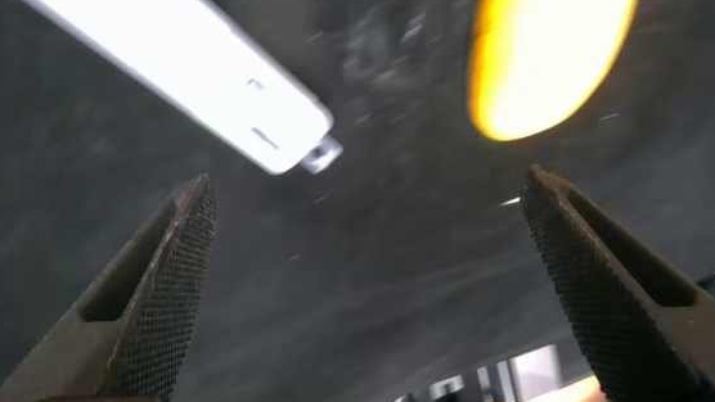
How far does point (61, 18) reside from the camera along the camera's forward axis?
0.475ft

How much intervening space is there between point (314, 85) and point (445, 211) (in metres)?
0.124

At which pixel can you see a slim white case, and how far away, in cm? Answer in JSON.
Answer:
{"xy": [170, 63], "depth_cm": 16.1}

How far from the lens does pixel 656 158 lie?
0.317 m

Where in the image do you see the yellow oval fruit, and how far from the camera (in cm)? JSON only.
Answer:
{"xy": [548, 50], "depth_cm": 18.4}

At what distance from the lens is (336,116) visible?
0.207 metres

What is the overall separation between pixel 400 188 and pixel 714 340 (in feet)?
0.596

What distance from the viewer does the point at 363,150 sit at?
0.223 m

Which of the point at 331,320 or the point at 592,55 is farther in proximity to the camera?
the point at 331,320

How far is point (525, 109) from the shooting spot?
0.199m

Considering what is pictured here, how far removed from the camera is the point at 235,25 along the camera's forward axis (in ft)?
0.551

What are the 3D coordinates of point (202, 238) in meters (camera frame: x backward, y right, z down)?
(-0.110, -0.042, 0.010)

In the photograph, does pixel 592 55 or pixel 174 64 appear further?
pixel 592 55

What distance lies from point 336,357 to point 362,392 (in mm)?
64

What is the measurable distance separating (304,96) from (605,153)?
221 millimetres

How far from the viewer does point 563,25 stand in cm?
17.9

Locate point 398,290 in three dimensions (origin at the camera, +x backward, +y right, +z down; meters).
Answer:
(-0.296, 0.028, 0.064)

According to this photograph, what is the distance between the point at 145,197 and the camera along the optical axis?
0.636ft
